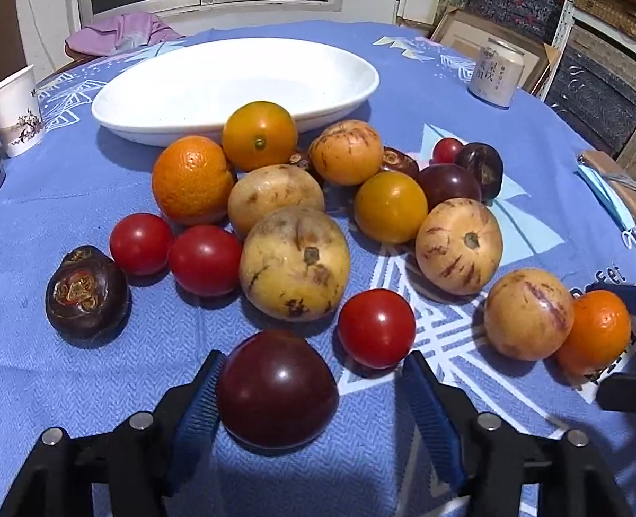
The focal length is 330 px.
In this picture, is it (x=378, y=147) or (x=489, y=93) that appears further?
(x=489, y=93)

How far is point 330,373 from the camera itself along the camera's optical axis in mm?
96

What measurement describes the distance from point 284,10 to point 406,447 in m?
1.531

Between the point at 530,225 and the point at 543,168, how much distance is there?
11.6 centimetres

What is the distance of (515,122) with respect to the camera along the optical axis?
337 millimetres

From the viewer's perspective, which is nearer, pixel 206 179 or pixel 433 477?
pixel 433 477

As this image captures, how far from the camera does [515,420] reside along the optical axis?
0.111 m

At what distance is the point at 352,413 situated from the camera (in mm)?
113

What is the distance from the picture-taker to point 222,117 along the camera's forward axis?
23.7 centimetres

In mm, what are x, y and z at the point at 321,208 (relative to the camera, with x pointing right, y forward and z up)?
(2, 151, 24)

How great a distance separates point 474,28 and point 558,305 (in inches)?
61.29

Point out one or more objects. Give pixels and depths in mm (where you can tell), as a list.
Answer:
- drink can (496,72): 327 mm
- empty white oval dish (236,86): 284 mm
- dark purple tomato (276,388): 84 mm
- paper cup (16,112)
- blue tablecloth (3,351)
- blue face mask (607,197)

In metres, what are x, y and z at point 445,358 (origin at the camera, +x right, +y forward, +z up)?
(0.056, 0.131, -0.044)

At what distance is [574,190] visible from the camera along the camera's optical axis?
24.3 centimetres

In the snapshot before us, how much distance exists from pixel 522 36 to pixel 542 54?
13.3 centimetres

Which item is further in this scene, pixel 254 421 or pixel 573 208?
pixel 573 208

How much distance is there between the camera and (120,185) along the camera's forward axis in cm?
18.7

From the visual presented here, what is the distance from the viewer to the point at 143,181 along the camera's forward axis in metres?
0.190
